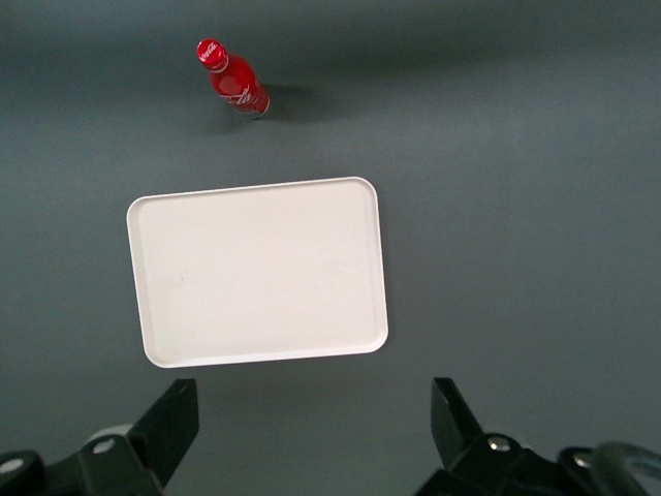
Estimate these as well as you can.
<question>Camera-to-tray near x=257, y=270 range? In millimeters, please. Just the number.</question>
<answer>610</answer>
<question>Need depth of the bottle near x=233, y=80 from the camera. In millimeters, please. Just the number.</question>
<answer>455</answer>
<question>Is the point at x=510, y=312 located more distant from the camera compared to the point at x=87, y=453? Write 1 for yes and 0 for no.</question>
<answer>1</answer>
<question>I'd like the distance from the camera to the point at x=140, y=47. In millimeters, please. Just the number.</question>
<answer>589</answer>
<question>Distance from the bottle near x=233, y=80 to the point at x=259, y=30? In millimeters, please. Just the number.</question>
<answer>182</answer>
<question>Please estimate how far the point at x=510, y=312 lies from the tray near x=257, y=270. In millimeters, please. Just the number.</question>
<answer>394</answer>
